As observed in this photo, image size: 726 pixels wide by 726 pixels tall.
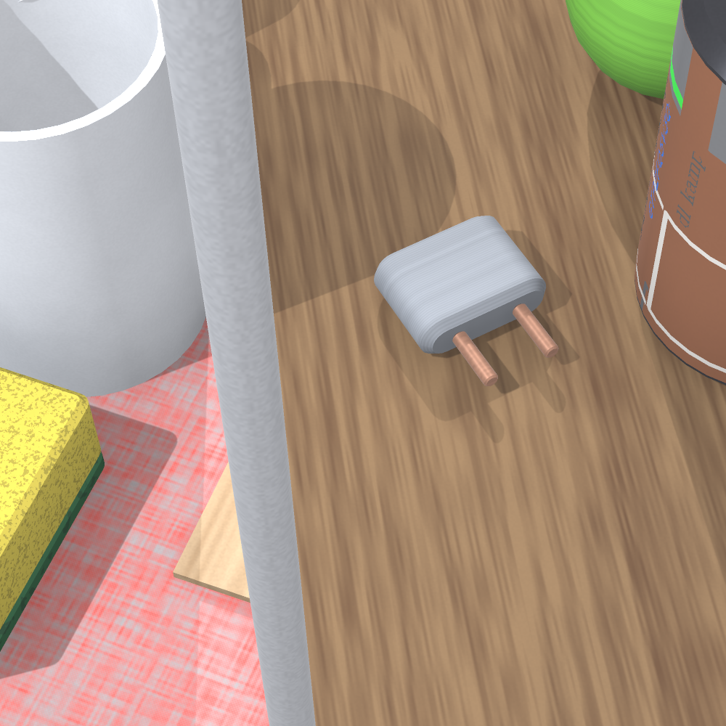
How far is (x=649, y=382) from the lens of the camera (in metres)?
0.47

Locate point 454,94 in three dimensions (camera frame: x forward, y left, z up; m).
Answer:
(0.531, -0.028, 0.082)

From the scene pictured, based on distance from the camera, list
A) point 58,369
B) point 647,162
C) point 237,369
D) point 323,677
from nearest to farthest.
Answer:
point 237,369 < point 323,677 < point 58,369 < point 647,162

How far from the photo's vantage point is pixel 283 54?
21.34 inches

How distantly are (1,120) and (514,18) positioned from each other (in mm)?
171

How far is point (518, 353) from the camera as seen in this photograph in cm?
47.3

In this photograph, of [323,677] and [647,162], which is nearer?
[323,677]

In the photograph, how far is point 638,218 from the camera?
500 mm

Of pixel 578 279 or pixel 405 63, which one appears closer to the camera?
pixel 578 279

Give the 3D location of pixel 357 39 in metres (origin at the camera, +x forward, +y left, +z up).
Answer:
(0.545, 0.002, 0.102)

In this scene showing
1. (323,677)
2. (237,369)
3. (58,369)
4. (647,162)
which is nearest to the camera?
(237,369)

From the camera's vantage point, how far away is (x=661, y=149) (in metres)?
0.43

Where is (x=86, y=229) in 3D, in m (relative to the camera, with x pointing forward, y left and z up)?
(0.422, 0.067, 0.033)

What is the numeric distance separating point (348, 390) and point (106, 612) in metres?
0.09

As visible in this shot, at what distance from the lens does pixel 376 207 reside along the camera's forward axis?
50.4 cm

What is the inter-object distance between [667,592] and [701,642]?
0.01 meters

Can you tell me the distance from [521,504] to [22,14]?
7.12 inches

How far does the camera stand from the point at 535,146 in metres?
0.52

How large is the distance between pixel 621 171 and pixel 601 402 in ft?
0.27

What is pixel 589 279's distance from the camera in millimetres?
487

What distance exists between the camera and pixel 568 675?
1.368 feet

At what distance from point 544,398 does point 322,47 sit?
14.8 cm
